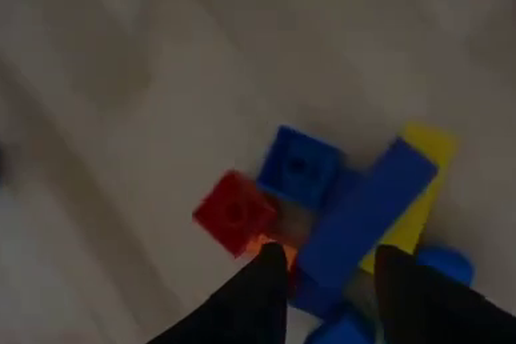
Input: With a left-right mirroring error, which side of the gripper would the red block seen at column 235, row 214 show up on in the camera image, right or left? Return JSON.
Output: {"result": "right"}
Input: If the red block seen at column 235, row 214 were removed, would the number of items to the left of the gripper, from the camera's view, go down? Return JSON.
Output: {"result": "yes"}
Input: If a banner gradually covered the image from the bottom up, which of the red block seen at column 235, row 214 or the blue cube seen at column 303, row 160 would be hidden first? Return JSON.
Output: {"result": "the red block"}
